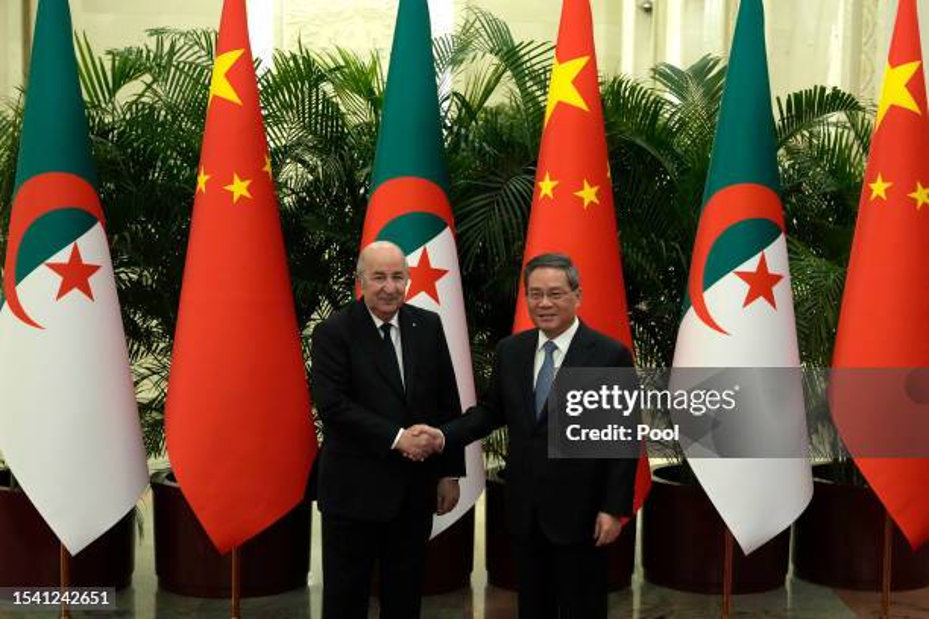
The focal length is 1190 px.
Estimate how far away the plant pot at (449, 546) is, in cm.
526.6
